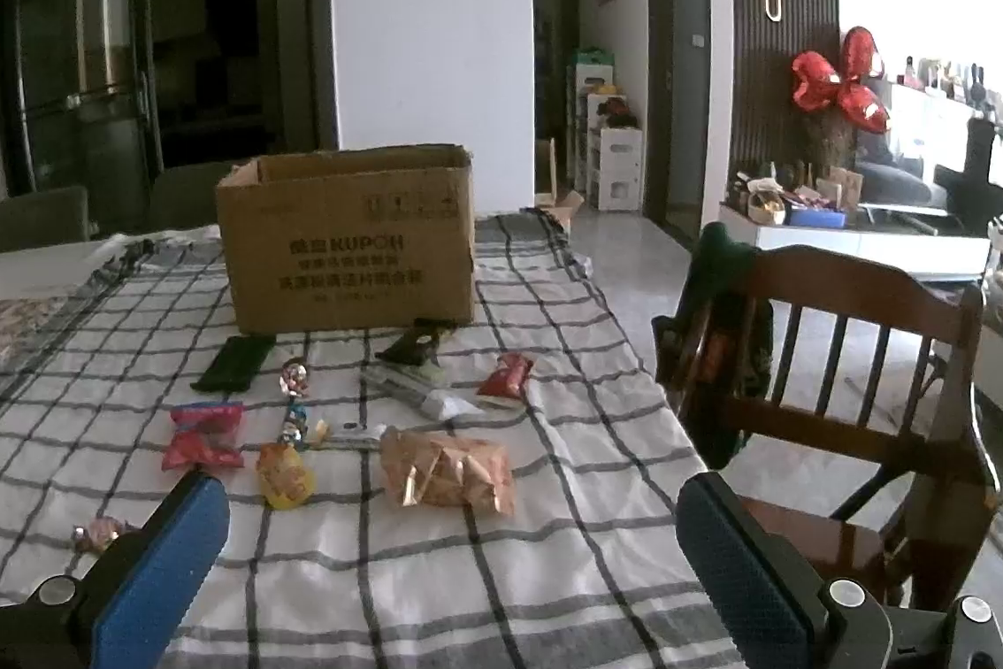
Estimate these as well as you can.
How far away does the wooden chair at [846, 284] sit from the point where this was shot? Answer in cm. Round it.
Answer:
47 cm or so.
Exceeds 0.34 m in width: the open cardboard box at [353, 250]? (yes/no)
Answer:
no
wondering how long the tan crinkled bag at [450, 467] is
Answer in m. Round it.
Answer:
Around 0.08 m, longest side.
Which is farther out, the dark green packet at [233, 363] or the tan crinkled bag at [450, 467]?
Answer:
That would be the dark green packet.
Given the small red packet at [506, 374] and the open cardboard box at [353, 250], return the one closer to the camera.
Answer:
The small red packet is nearer the lens.
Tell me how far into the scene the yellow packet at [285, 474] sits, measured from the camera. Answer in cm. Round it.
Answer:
The yellow packet at [285, 474] sits about 31 cm away.
